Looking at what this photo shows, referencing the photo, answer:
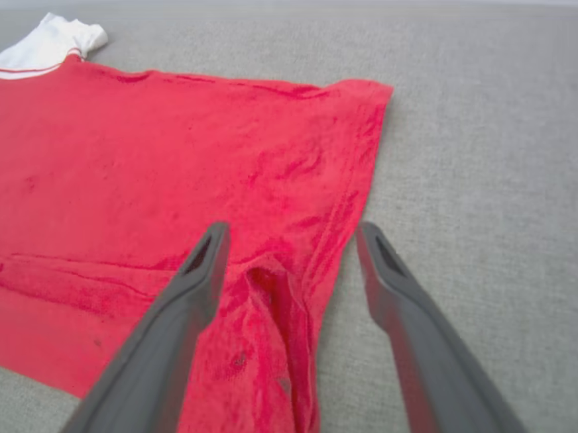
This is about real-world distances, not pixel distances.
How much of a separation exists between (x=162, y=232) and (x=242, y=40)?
204 millimetres

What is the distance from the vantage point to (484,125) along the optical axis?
21.6cm

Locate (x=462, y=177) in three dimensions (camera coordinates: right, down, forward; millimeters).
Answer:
(106, -24, 198)

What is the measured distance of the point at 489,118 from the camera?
21.9cm

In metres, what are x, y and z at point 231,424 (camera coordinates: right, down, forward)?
(-0.027, 0.098, 0.151)

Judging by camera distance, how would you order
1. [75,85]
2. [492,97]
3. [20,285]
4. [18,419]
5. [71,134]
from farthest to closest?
[75,85] → [71,134] → [492,97] → [20,285] → [18,419]

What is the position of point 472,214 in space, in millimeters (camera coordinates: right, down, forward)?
(106, -1, 186)

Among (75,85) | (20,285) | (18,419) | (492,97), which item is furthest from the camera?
(75,85)

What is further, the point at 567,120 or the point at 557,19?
the point at 557,19

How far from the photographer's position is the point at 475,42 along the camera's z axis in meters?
0.264

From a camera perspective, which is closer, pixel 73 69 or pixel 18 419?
pixel 18 419

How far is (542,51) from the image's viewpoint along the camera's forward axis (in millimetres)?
251

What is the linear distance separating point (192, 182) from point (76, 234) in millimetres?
84

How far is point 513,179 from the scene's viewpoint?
194mm

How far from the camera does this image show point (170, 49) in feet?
1.011

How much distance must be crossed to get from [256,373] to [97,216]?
14.9 centimetres

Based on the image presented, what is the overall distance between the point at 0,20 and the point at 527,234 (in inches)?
26.92

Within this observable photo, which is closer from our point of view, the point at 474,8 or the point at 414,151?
the point at 414,151

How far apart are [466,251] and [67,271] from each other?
0.238 meters

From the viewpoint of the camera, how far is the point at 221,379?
0.526 ft

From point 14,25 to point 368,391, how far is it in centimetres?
59.7

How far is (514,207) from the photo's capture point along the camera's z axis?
7.31 inches

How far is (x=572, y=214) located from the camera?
0.180 meters
